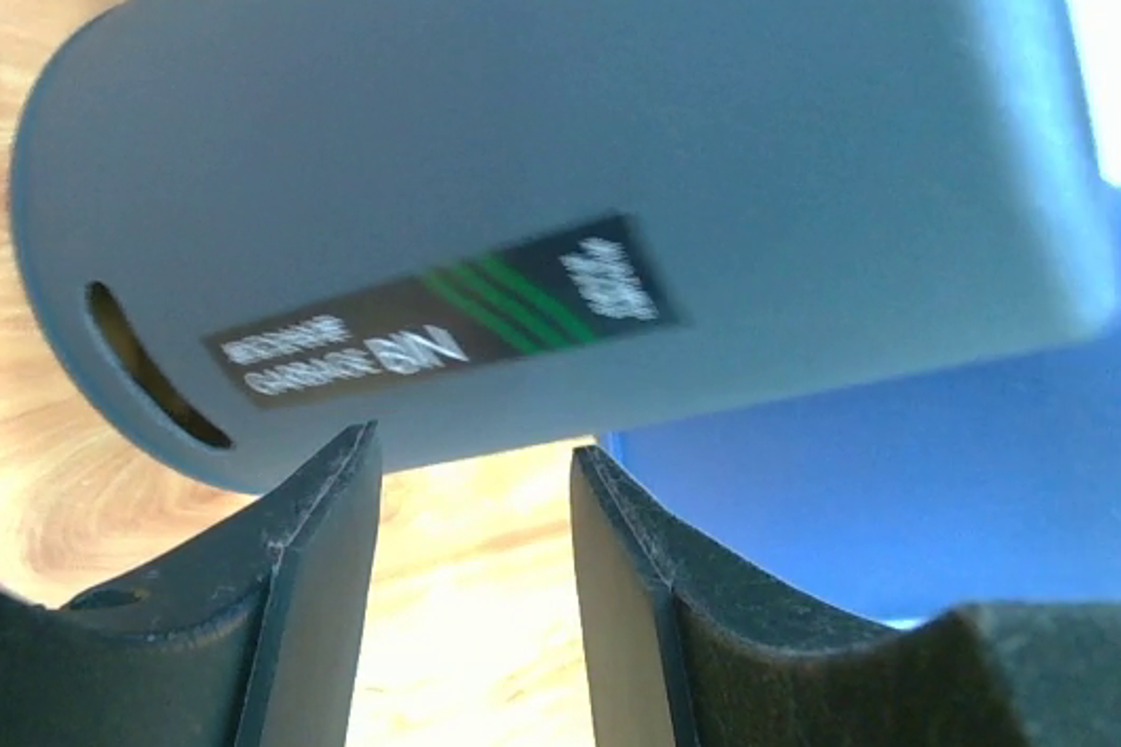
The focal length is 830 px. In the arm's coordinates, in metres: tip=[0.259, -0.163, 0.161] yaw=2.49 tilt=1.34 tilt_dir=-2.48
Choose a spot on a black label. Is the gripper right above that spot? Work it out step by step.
Black label: pixel (433, 326)
Going straight down, the gripper lands at: (109, 521)
Offset right in the image: about 0.013 m
Offset up in the image: about 0.035 m
Image right, in the arm's axes = (cos(yaw), sin(yaw)) = (cos(2.49), sin(2.49)) = (-0.795, 0.606)
Image up, in the arm's axes = (-sin(yaw), cos(yaw)) = (-0.606, -0.795)
Move = offset right * image right + offset up * image up = 0.013 * (-0.795, 0.606) + 0.035 * (-0.606, -0.795) = (-0.032, -0.020) m
Target = tip + move = (0.259, -0.163) + (-0.032, -0.020) = (0.227, -0.183) m
Distance to move = sqrt((-0.032)^2 + (-0.020)^2) = 0.038 m
Lined up (within 0.02 m)? 0.038 >= 0.02, so no
